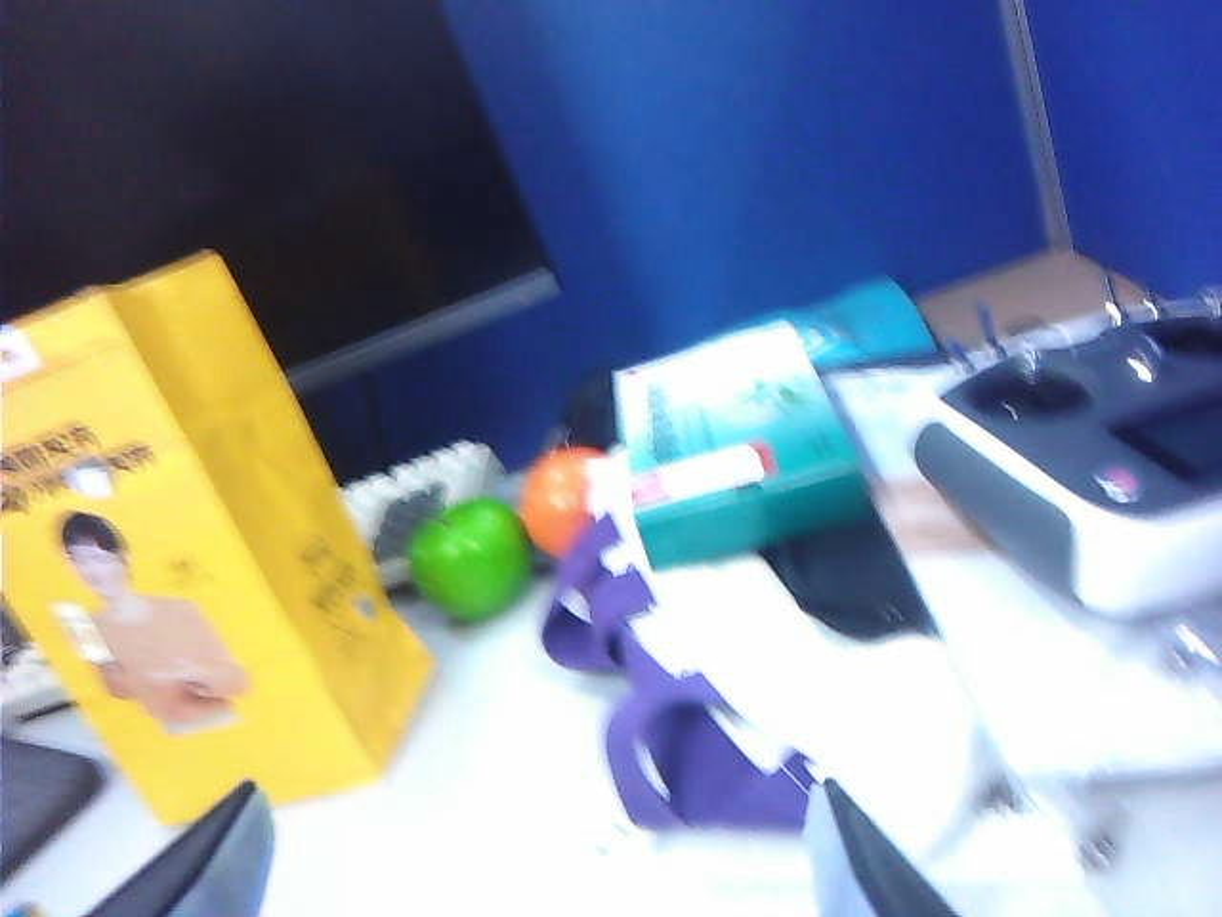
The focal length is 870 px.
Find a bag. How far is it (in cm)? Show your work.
Location: (193, 554)
Edge pixels: (50, 306), (306, 799)
Span in the image = √((306 - 50)² + (799 - 306)²) = 556 px
Real span ≈ 27.9 cm
Distance = focal length × real span / span in the image = 870 × 27.9 / 556 = 43.7 cm
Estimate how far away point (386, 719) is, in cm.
48.1
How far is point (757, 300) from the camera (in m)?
0.73
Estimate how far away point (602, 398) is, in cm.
63.1
